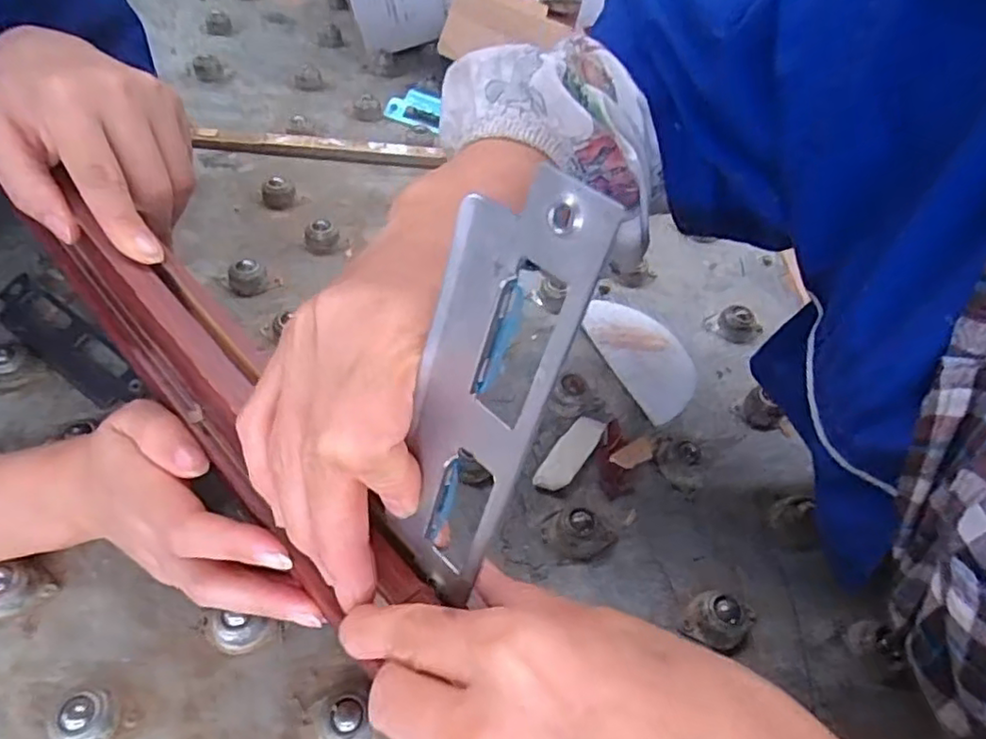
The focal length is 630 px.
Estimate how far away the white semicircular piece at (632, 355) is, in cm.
45.7
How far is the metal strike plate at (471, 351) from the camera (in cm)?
16.8
